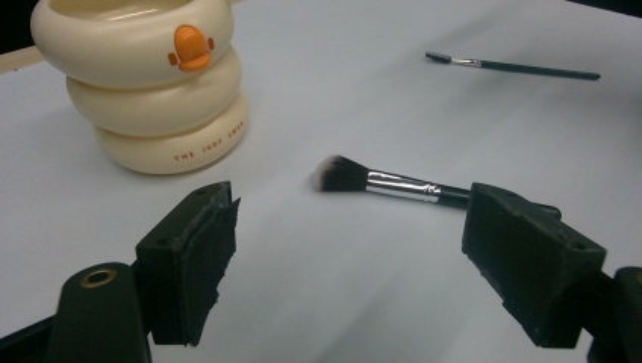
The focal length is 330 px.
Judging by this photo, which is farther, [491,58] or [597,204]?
[491,58]

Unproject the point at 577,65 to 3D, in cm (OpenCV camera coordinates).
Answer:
(26.8, -12.1, 34.0)

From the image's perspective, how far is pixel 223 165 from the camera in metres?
0.23

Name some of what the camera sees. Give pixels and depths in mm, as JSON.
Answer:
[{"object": "makeup brush", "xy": [394, 182], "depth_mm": 216}]

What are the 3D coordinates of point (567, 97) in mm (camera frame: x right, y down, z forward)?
(227, -78, 301)

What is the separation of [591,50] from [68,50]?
0.47m

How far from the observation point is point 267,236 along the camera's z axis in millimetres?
196

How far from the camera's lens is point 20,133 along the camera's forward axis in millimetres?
247

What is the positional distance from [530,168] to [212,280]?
0.24 meters

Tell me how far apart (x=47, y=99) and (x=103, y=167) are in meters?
0.11

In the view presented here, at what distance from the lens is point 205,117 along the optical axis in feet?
0.65

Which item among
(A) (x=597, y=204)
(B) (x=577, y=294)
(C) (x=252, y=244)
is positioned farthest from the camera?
(A) (x=597, y=204)

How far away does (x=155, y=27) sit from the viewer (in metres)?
0.15

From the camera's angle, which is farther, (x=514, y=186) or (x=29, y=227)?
(x=514, y=186)

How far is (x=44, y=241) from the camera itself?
7.44 inches

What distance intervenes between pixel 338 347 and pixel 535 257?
113 millimetres

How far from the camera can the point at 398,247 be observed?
0.19 metres

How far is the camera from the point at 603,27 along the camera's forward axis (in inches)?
15.79
